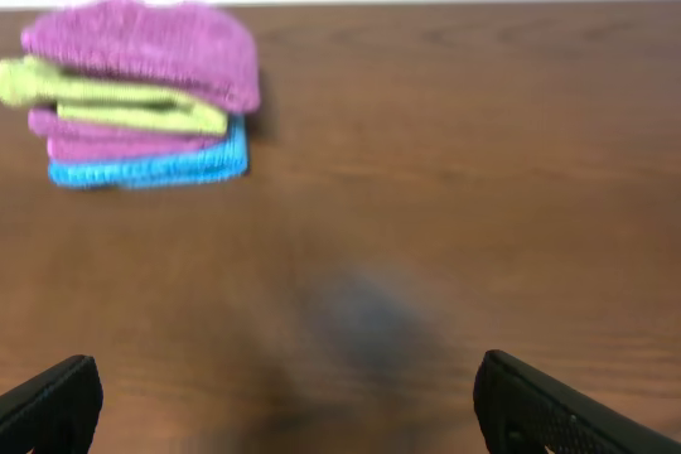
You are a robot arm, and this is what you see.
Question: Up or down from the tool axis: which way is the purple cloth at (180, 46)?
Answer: up

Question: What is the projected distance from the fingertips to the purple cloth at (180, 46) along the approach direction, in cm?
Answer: 27.1 centimeters

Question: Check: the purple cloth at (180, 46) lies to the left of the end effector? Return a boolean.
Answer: true

